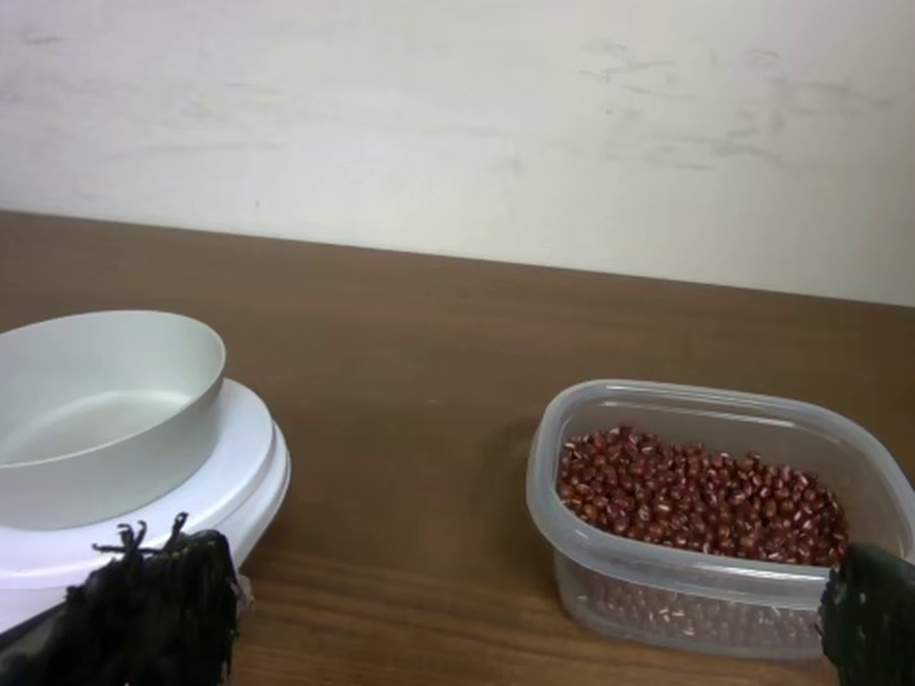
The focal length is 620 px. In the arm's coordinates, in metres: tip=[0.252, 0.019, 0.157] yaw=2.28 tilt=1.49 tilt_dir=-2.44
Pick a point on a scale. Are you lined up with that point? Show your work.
Scale: pixel (8, 570)
Going straight down, the gripper lands: below the picture
Error right in the picture ≈ -0.200 m
Error up in the picture ≈ 0.098 m
Picture right, in the arm's axes = (cos(yaw), sin(yaw)) = (cos(2.28), sin(2.28)) = (-0.651, 0.759)
Picture up, in the arm's axes = (-sin(yaw), cos(yaw)) = (-0.759, -0.651)
Move = error right × picture right + error up × picture up = -0.200 × (-0.651, 0.759) + 0.098 × (-0.759, -0.651) = (0.056, -0.216) m
New position = tip + move = (0.252, 0.019) + (0.056, -0.216) = (0.308, -0.197) m
Distance to move = √(0.056² + (-0.216)²) = 0.223 m
Lined up (within 0.02 m)? 0.223 ≥ 0.02, so no
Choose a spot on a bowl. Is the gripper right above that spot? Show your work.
Bowl: pixel (77, 399)
Going straight down, the gripper lands: below the picture
Error right in the picture ≈ -0.230 m
Error up in the picture ≈ 0.190 m
Picture right, in the arm's axes = (cos(yaw), sin(yaw)) = (cos(2.28), sin(2.28)) = (-0.651, 0.759)
Picture up, in the arm's axes = (-sin(yaw), cos(yaw)) = (-0.759, -0.651)
Move = error right × picture right + error up × picture up = -0.230 × (-0.651, 0.759) + 0.190 × (-0.759, -0.651) = (0.006, -0.298) m
New position = tip + move = (0.252, 0.019) + (0.006, -0.298) = (0.258, -0.279) m
Distance to move = √(0.006² + (-0.298)²) = 0.298 m
Lined up (within 0.02 m)? 0.298 ≥ 0.02, so no
